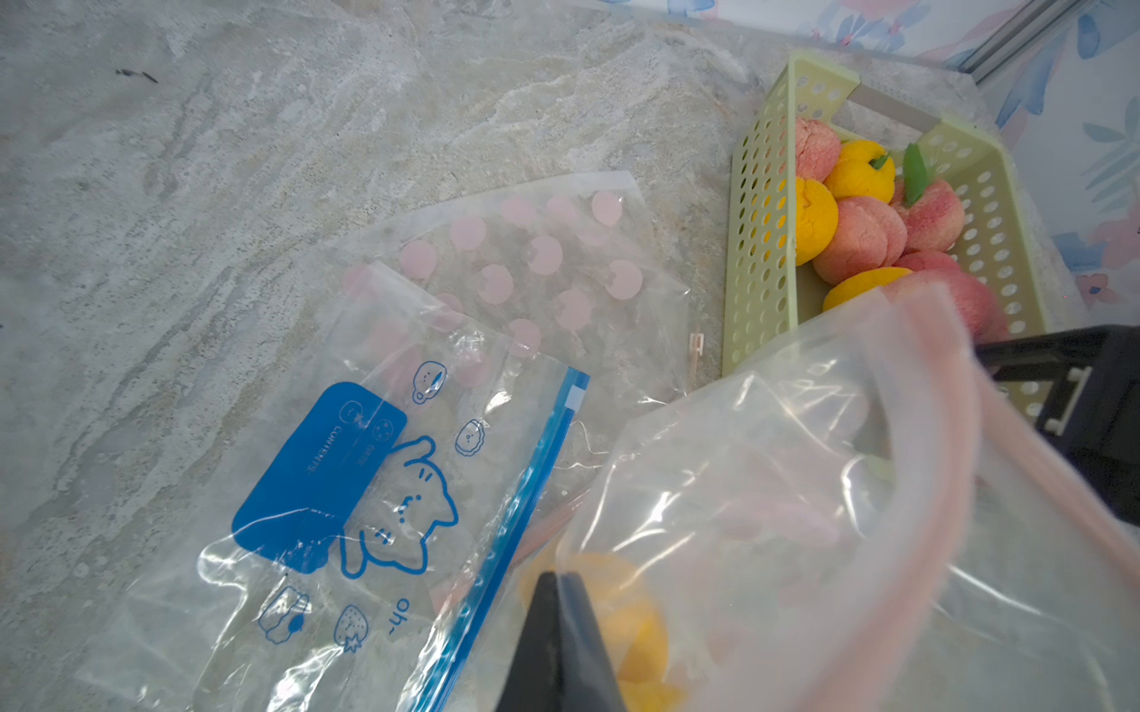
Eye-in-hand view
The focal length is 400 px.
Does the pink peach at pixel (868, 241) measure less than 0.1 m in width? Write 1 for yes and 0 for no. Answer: 1
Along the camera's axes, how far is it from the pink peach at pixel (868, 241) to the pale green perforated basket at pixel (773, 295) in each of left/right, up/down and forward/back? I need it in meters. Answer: left by 0.103 m; down by 0.048 m; back by 0.054 m
